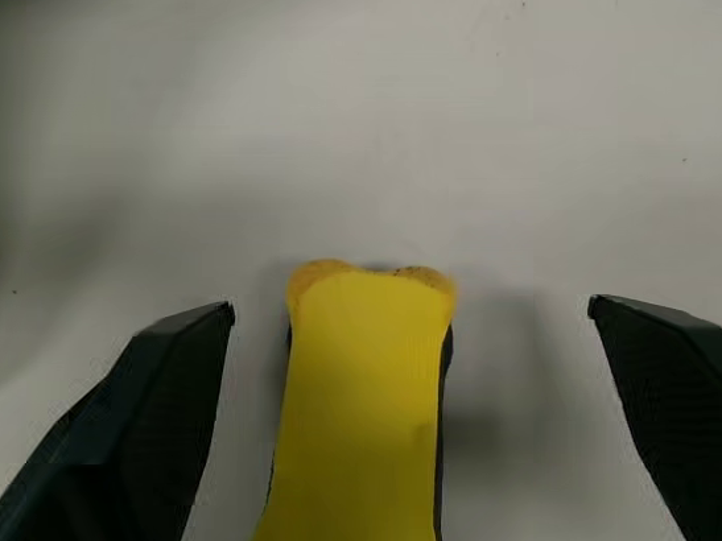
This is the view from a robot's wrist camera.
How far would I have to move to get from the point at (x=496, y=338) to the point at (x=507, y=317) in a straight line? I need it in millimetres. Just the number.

7

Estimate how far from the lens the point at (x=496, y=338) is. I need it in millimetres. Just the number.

126

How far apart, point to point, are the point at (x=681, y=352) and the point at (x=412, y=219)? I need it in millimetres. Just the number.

80

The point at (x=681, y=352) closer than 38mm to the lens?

No.

